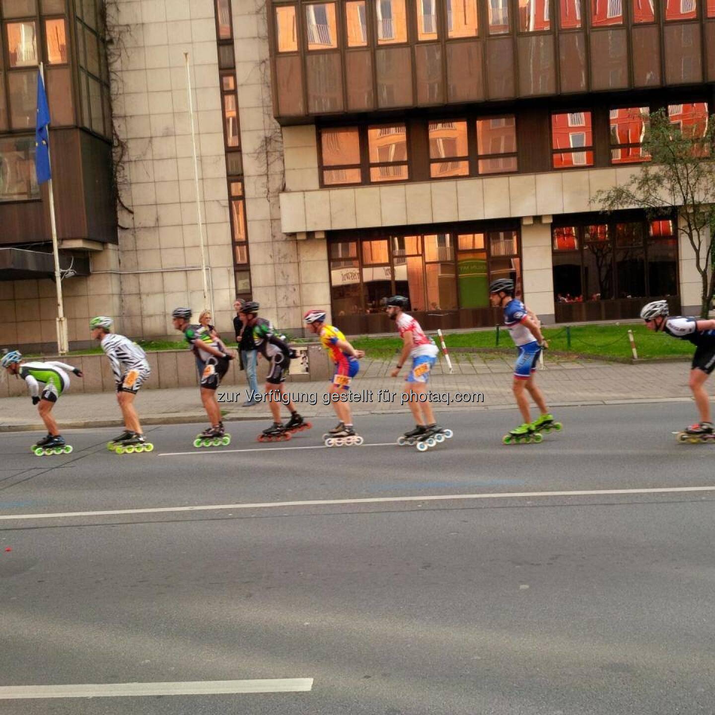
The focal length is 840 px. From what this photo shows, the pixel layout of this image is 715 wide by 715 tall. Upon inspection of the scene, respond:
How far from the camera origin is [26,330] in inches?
1225

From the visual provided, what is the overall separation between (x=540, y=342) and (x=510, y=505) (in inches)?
144

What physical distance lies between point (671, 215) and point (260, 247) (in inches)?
588

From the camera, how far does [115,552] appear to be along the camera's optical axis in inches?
254

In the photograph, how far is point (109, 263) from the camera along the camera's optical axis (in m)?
31.0

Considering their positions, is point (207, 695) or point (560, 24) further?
point (560, 24)

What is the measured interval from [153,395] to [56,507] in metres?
10.8

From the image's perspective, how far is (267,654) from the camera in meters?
4.33

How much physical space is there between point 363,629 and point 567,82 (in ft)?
88.6

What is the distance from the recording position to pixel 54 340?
31.0 m

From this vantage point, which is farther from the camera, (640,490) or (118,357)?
(118,357)

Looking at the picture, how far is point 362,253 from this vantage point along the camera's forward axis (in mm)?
31219

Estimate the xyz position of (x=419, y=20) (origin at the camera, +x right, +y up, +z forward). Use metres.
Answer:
(2.13, 11.51, 28.55)

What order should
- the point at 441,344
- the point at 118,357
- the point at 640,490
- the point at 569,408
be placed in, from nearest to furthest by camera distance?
the point at 640,490 < the point at 118,357 < the point at 569,408 < the point at 441,344

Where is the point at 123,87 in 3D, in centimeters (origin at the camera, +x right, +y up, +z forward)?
(-878, 1014, 3134)

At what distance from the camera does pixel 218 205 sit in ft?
104

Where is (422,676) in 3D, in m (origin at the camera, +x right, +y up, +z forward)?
(0.31, -1.53, 4.01)

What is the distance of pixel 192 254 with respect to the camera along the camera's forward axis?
104 feet

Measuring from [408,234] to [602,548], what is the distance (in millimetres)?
25726

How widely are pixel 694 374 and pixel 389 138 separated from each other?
22.3 metres

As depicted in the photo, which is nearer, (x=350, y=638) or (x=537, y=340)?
(x=350, y=638)

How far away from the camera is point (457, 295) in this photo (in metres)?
31.1

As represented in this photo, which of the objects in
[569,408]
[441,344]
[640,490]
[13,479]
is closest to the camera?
[640,490]
